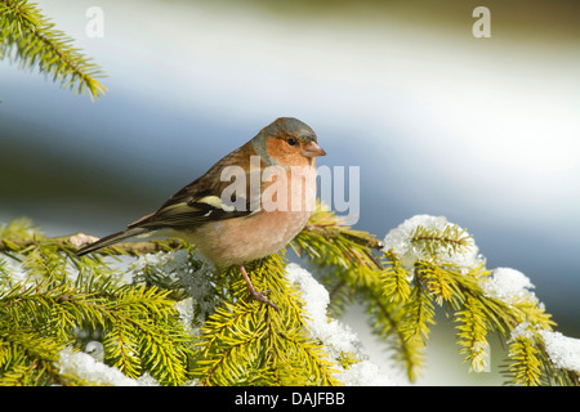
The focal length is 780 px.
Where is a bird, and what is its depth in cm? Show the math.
Location: (240, 202)
Endpoints: (77, 254), (325, 153)
Span in pixels = sqrt((325 - 77)^2 + (254 - 153)^2) = 268 px
Actual span ≈ 14.5 cm
Distance = focal length * actual span / span in pixels = 780 * 14.5 / 268 = 42.2 cm
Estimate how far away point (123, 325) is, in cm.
35.3
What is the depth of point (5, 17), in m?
0.397
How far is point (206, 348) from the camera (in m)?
0.359
